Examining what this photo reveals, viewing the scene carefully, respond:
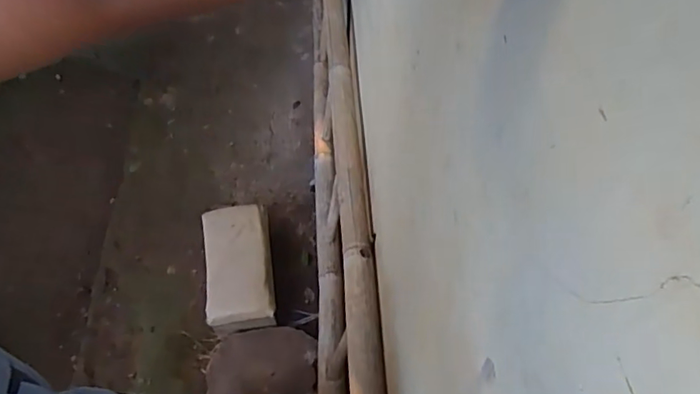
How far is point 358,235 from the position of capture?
1.22 metres

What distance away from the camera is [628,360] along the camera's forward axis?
0.681 ft

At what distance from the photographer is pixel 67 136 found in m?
1.92

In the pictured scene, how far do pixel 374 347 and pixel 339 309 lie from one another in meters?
0.42

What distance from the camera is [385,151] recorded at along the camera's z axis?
106.9cm

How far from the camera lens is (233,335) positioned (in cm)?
149.2

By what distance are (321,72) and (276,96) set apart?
204mm

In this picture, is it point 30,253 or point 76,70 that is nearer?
point 30,253

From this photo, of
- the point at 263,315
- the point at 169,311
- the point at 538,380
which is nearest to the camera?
the point at 538,380

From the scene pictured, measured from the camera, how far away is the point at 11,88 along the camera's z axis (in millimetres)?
1984

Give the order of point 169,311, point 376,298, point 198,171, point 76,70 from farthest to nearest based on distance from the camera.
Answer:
point 76,70 → point 198,171 → point 169,311 → point 376,298

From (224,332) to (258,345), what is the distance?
0.11 m

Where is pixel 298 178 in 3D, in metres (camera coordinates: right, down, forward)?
(-0.177, -0.065, 1.830)

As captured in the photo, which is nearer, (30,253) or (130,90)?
(30,253)

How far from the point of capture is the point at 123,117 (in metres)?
1.98

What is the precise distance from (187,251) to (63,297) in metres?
0.39

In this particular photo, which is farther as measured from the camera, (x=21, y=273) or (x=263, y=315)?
(x=21, y=273)

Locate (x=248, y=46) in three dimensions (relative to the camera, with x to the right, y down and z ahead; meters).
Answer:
(-0.414, -0.611, 2.180)

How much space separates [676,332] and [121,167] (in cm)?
191.8

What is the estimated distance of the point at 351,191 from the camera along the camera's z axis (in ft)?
4.18

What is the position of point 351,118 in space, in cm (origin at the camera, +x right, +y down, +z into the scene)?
(0.3, -20.3, 138.8)

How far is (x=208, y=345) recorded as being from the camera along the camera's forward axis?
149.9 centimetres

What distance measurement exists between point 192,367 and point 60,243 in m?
0.64
